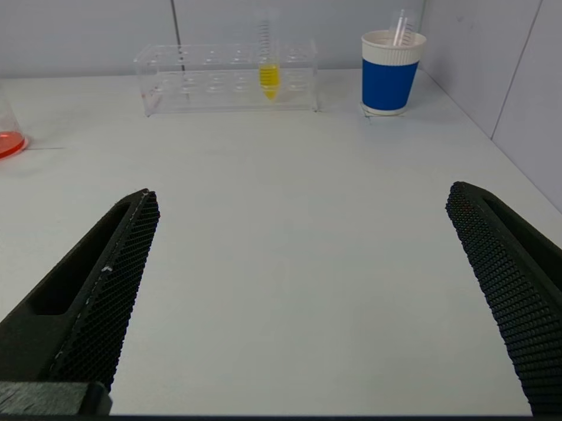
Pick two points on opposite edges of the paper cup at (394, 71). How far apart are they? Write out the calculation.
True span ≈ 8.4 cm
Edge pixels: (394, 46), (394, 114)
Span in the image = 114 - 46 = 68 px
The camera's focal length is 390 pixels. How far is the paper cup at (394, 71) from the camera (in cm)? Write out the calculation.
Distance from the camera = focal length × true span / span in the image = 390 × 8.4 / 68 = 48.2 cm
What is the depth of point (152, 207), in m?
0.119
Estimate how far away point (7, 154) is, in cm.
44.1
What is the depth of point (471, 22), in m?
0.478
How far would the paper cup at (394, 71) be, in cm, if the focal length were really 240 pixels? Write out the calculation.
Distance from the camera = focal length × true span / span in the image = 240 × 8.4 / 68 = 29.6 cm
